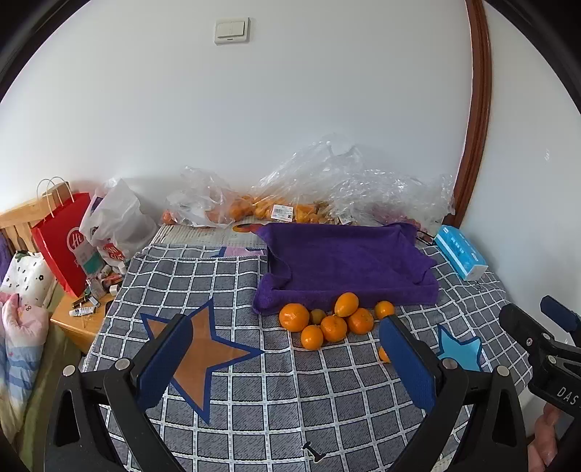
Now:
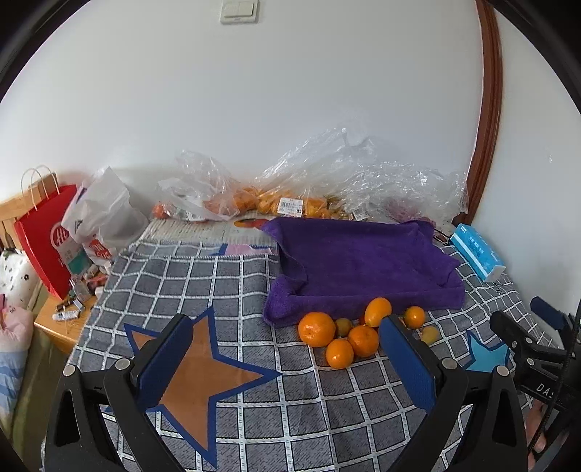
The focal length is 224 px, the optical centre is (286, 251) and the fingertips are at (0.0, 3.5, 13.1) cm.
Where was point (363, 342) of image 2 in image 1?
[331, 329]
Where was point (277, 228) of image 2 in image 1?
[268, 233]
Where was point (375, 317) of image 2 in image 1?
[343, 309]
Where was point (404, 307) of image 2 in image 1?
[375, 302]
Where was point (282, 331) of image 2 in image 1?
[267, 318]
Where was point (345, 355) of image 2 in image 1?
[316, 339]
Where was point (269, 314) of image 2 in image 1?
[257, 305]
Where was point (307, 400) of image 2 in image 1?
[283, 373]
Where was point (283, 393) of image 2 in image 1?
[264, 366]
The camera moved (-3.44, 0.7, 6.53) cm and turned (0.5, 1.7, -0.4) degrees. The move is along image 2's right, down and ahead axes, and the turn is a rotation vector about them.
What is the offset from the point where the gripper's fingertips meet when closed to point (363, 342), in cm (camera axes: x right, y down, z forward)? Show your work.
Same point in image 1: (331, 329)
Lens distortion: too large to triangulate
Depth ≈ 23.1 cm
Right of the camera ≈ 8.8 cm
Down from the camera ≈ 10.4 cm
Offset = (right, down, depth) − fingertips = (8.8, 10.4, 23.1) − (0.0, 3.5, 13.1) = (8.8, 6.9, 10.0) cm
Between the fingers? no
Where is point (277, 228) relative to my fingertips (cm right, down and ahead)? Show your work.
Same point in image 1: (268, 233)
Lens distortion: small
With the camera's turn undone = (268, 233) rotated by (-0.5, -1.7, 0.4) degrees = (261, 235)
Parallax in x = 261 − 277 = -16 px
Pixels from centre = 261 − 286 = -25 px
Depth = (focal length × move right − pixels from centre × move ahead) ÷ parallax = (224 × (-3.44) − (-25) × 6.53) ÷ (-16) = (-770.56 − (-163.25)) ÷ (-16) = -607.31 ÷ (-16) = 38.0 cm
Right of the camera = (x − centre x) × depth ÷ focal length = (277 − 286) × 38.0 ÷ 224 = -1.5 cm
Down from the camera = (y − centre y) × depth ÷ focal length = (228 − 251) × 38.0 ÷ 224 = -3.9 cm
Offset = (right, down, depth) − fingertips = (-1.5, -3.9, 38.0) − (0.0, 3.5, 13.1) = (-1.5, -7.4, 24.9) cm
Between the fingers? no
